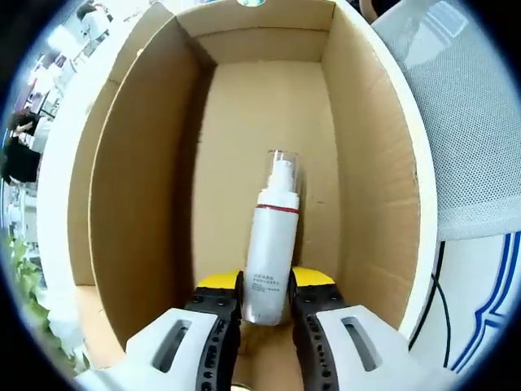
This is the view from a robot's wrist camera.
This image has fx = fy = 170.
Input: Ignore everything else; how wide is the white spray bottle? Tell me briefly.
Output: 2.9 cm, roughly.
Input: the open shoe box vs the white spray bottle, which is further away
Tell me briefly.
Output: The white spray bottle is the more distant one.
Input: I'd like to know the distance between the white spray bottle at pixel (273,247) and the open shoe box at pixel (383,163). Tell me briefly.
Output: About 8.0 cm.
